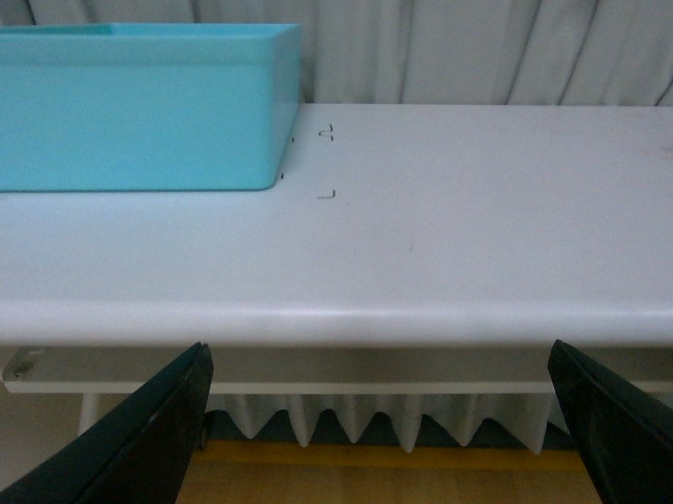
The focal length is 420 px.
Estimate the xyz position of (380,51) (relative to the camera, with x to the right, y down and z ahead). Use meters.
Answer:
(0.055, -0.260, 0.526)

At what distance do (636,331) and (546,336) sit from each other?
0.164ft

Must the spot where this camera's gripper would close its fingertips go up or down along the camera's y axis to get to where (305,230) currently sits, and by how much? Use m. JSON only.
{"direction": "up", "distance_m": 0.041}

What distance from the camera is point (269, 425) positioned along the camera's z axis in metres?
0.917

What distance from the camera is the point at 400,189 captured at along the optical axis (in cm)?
36.4

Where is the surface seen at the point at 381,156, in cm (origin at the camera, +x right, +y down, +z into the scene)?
(4.6, -10.4, 43.3)

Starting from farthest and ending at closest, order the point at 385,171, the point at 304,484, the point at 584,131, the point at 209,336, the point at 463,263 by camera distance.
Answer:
the point at 304,484
the point at 584,131
the point at 385,171
the point at 463,263
the point at 209,336

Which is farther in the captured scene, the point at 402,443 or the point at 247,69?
the point at 402,443

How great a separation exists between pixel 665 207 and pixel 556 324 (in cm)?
21.2

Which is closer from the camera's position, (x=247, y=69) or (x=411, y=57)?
(x=247, y=69)

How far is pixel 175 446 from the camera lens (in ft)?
0.271

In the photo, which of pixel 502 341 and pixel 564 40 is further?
pixel 564 40

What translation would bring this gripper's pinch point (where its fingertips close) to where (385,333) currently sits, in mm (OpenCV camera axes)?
(18, 19, 125)

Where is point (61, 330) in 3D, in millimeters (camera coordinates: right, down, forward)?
(-147, 39, 223)

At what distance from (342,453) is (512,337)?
2.546 feet

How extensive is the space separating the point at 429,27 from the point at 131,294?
477 millimetres

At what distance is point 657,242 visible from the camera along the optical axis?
0.970 feet

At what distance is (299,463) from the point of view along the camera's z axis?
34.80 inches

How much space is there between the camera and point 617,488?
79mm

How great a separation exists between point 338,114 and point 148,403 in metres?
0.518

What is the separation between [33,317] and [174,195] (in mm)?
145

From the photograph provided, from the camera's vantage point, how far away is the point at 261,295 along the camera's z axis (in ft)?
0.774

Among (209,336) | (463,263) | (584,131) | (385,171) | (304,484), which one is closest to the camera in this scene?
(209,336)

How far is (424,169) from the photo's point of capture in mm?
408

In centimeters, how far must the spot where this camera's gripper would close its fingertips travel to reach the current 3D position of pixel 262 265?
16.9

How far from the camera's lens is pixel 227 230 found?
0.967 ft

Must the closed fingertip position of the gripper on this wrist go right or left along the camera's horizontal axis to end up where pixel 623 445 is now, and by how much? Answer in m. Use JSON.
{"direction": "right", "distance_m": 0.045}
